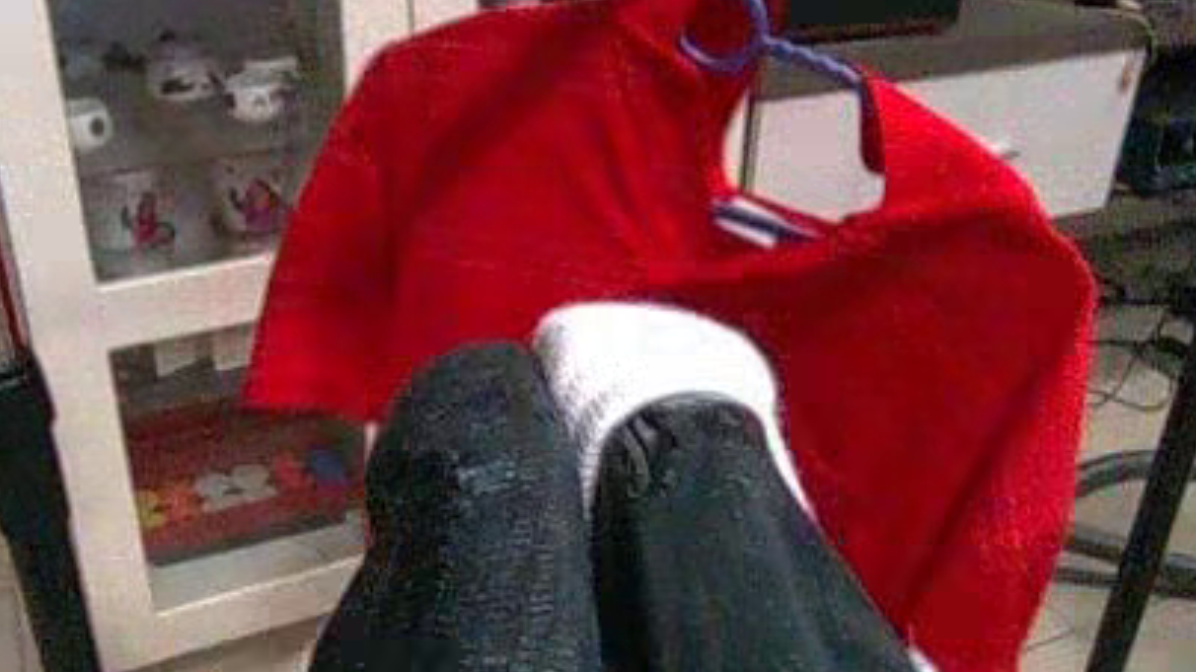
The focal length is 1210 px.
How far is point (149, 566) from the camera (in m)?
1.202
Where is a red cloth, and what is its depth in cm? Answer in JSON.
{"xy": [522, 161], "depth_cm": 52.7}
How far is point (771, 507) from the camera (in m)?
0.070
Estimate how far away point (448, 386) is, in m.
0.081
